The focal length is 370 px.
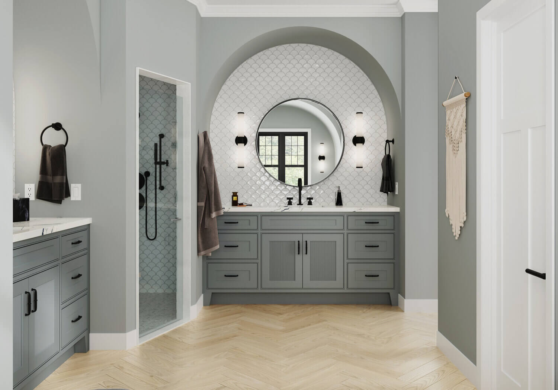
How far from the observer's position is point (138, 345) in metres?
2.97

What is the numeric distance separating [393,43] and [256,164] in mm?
1955

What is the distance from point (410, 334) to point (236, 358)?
4.96ft

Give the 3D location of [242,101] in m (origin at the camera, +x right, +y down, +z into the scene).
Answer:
(-0.42, -1.08, 4.34)

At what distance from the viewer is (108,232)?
2889mm

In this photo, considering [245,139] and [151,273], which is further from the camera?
[245,139]

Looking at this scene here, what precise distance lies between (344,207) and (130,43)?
249cm

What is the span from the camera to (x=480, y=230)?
2264mm

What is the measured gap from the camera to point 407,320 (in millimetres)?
3541

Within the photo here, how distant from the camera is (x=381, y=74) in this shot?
3992 mm

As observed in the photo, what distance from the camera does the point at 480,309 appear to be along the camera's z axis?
2.26 m

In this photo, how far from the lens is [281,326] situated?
339cm

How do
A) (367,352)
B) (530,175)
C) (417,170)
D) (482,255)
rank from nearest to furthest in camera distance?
(530,175), (482,255), (367,352), (417,170)

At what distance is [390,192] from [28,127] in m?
3.43

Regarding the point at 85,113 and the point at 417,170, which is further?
the point at 417,170

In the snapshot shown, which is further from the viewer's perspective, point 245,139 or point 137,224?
point 245,139

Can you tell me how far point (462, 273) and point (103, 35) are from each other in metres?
3.11

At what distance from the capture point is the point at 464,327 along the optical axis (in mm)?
2492

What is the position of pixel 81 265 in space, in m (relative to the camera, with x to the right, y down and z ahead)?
(-1.46, 0.52, 2.77)

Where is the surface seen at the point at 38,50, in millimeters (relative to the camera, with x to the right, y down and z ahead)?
(-1770, -1062, 2758)

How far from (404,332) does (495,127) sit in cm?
190

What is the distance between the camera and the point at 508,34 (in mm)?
2115

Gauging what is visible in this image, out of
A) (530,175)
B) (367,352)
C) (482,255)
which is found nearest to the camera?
(530,175)
